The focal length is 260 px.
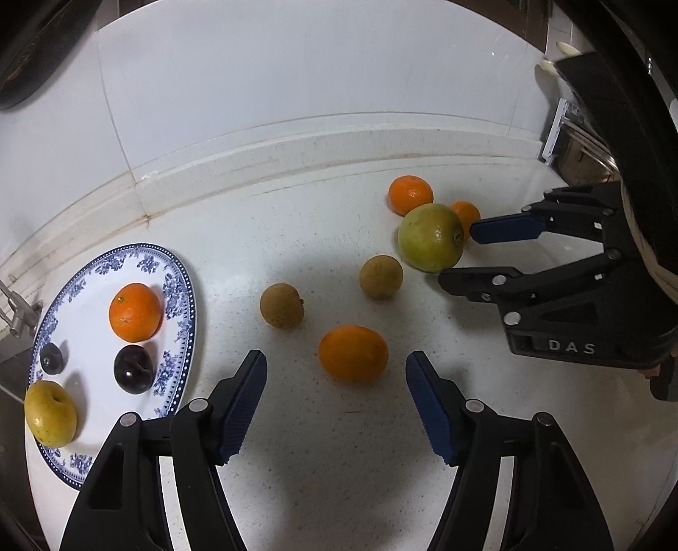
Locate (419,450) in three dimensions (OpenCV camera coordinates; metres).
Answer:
(0.043, 0.084, 0.111)

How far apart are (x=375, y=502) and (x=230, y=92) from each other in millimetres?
339

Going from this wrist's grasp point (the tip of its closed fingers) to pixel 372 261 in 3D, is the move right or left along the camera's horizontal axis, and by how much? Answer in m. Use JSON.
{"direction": "right", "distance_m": 0.023}

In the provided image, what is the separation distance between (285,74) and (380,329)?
0.258 meters

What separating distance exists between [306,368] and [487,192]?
0.291m

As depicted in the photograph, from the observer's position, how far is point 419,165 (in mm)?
298

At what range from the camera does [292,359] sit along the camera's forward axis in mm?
145

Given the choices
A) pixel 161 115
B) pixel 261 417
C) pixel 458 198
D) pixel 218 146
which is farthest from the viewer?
pixel 458 198

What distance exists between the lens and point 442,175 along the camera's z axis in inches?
11.21

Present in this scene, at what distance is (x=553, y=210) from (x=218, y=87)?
0.977 feet

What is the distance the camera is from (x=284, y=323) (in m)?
0.144

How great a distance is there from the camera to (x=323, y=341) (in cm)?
12.9

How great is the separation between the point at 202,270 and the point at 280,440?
14.0 cm

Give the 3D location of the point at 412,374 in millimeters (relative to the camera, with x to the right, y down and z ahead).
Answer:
(33, 38, 106)

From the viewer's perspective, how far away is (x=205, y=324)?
0.158m

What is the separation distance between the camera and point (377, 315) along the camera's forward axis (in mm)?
163

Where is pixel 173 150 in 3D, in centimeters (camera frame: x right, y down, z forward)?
(-17.4, -14.7, 20.9)

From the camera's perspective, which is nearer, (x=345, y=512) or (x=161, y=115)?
(x=345, y=512)

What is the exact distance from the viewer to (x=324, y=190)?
254mm

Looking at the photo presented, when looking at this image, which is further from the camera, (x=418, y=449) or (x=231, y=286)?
(x=231, y=286)

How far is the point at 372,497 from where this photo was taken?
0.317ft

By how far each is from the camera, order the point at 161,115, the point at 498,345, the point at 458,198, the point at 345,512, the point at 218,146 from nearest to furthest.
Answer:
1. the point at 345,512
2. the point at 498,345
3. the point at 161,115
4. the point at 218,146
5. the point at 458,198

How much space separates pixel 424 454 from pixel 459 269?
10.3cm

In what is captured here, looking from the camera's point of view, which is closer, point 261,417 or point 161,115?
point 261,417

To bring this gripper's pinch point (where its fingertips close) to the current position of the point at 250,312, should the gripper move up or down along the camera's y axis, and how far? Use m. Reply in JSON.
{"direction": "up", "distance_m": 0.019}

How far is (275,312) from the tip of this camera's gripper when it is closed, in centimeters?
4.1

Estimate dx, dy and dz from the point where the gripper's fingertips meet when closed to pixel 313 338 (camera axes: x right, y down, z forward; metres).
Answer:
(-0.013, -0.004, 0.023)
